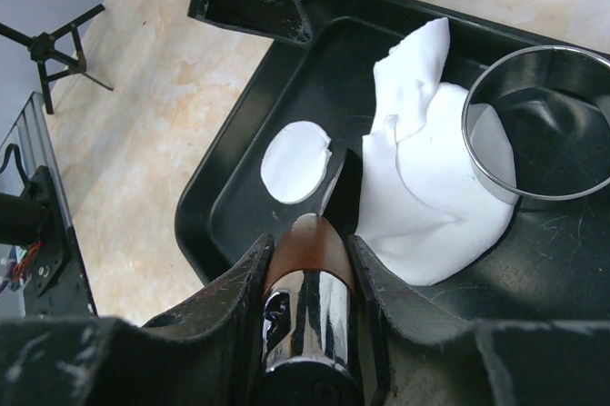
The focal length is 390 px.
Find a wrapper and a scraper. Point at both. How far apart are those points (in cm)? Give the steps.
Wrapper: pixel (295, 161), depth ≈ 29.6 cm
Scraper: pixel (310, 252), depth ≈ 11.5 cm
Difference across the image ≈ 4.4 cm
Depth difference = 29.6 - 11.5 = 18.1 cm
Straight-line distance = sqrt(difference across the image^2 + depth difference^2) = sqrt(4.4^2 + 18.1^2) = 18.6 cm
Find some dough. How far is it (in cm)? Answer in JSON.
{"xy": [421, 187], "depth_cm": 22.3}
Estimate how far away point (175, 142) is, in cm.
40.0
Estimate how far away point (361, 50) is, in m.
0.290
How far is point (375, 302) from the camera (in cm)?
8.7
